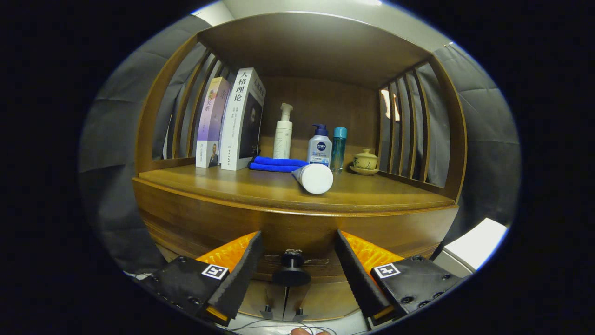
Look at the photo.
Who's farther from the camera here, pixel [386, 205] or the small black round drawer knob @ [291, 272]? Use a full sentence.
Comparing pixel [386, 205] with the small black round drawer knob @ [291, 272], the object at greater depth is pixel [386, 205].
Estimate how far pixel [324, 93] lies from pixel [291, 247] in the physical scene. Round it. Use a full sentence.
distance from pixel [291, 247] to pixel [324, 93] is roughly 21 in
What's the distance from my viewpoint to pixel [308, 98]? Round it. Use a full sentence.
The camera is separated from pixel [308, 98] by 18 in.
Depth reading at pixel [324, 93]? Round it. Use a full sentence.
The distance from the camera to pixel [324, 93] is 18 in.
